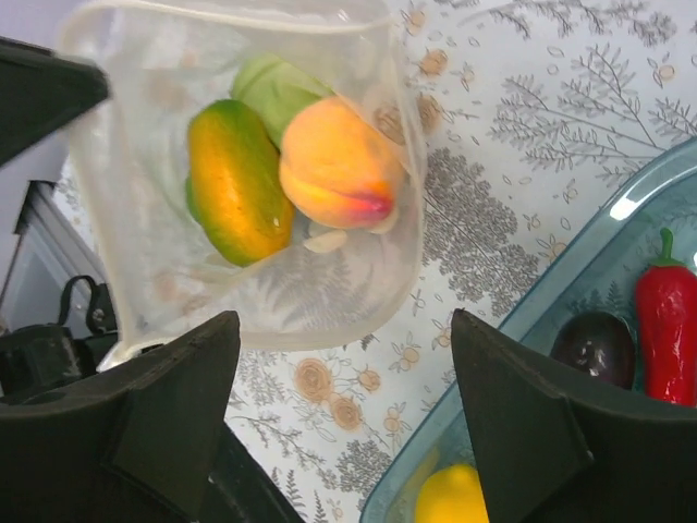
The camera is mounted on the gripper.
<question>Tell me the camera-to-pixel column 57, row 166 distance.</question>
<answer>0.600 m</answer>
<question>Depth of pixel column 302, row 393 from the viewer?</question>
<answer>0.388 m</answer>
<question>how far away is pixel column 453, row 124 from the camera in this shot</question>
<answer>0.311 m</answer>
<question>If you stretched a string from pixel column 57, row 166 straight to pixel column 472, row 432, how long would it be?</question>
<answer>0.681 m</answer>
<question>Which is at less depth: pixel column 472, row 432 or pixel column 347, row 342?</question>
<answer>pixel column 472, row 432</answer>
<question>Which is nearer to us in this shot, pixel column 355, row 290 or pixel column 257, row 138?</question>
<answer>pixel column 257, row 138</answer>
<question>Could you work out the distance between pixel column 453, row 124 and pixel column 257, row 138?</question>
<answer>0.141 m</answer>
